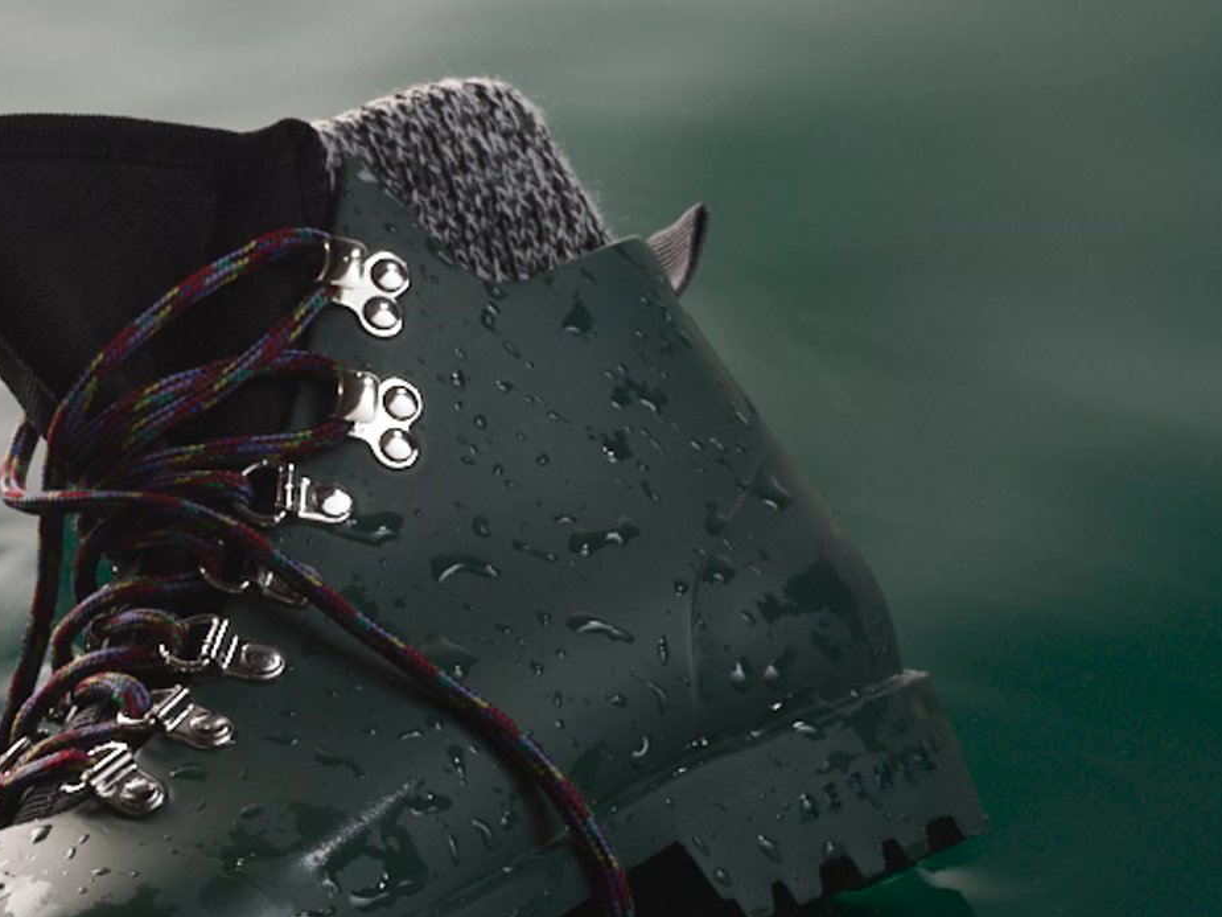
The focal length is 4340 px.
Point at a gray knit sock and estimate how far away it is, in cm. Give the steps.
Pixel: (473, 175)
Endpoints: (345, 111), (599, 246)
Span in the image = sqrt((599 - 345)**2 + (246 - 111)**2) = 288 px
Physical span ~ 6.5 cm
Depth = focal length * physical span / span in the image = 4340 * 6.5 / 288 = 98.0 cm
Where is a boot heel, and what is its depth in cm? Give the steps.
Pixel: (818, 801)
Endpoints: (625, 855), (963, 760)
Span in the image = sqrt((963 - 625)**2 + (855 - 760)**2) = 351 px
Physical span ~ 7.7 cm
Depth = focal length * physical span / span in the image = 4340 * 7.7 / 351 = 95.2 cm
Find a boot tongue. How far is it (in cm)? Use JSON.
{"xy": [98, 229], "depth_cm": 94.9}
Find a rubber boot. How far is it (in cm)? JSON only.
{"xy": [315, 652], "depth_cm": 92.9}
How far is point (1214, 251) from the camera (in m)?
1.274
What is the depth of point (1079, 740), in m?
1.038
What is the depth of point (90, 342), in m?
0.957
